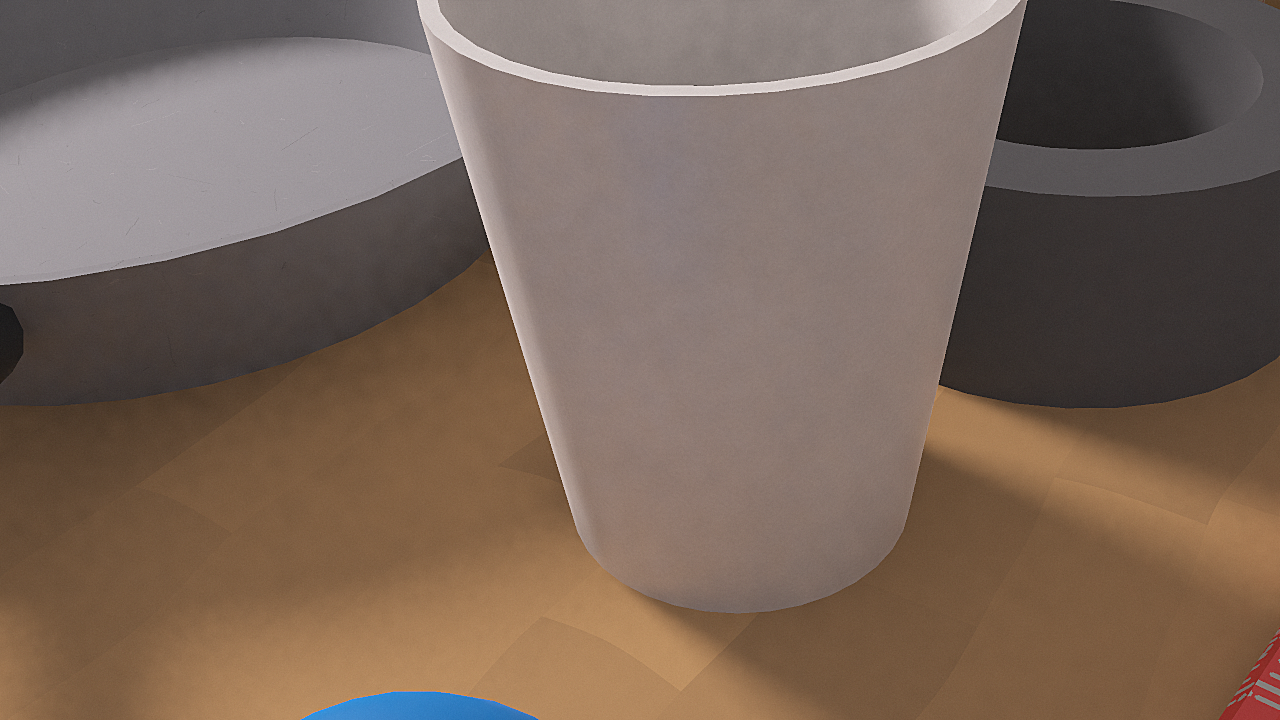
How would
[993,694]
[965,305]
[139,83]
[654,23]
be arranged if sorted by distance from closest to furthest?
[993,694] → [654,23] → [965,305] → [139,83]

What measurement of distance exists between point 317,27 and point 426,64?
0.05 m

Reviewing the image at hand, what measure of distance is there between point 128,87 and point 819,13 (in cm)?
26.2

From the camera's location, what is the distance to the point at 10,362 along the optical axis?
0.908 feet

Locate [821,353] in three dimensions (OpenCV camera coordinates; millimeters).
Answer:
(26, -1, 213)

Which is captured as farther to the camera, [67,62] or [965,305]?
[67,62]

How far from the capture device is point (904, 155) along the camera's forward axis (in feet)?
0.64

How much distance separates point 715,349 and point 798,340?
1.2cm

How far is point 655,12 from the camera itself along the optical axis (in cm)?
26.2

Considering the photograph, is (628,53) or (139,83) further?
(139,83)

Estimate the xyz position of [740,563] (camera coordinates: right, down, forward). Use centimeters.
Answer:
(1.7, 3.4, 24.3)

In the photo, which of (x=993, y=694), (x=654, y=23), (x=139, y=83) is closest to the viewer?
(x=993, y=694)

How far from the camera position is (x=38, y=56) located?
45.2 centimetres

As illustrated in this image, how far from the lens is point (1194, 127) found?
33.5 centimetres

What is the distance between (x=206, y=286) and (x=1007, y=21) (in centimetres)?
16.4

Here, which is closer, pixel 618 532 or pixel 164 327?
pixel 618 532

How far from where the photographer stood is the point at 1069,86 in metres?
0.35

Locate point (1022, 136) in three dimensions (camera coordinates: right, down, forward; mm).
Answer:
(94, -55, 361)

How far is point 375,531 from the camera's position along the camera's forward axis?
276 millimetres

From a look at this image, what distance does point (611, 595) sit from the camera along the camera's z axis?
0.846 feet

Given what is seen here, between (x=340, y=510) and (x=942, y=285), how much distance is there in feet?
0.41

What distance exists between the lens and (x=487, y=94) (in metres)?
0.20

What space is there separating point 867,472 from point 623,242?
6.3 cm
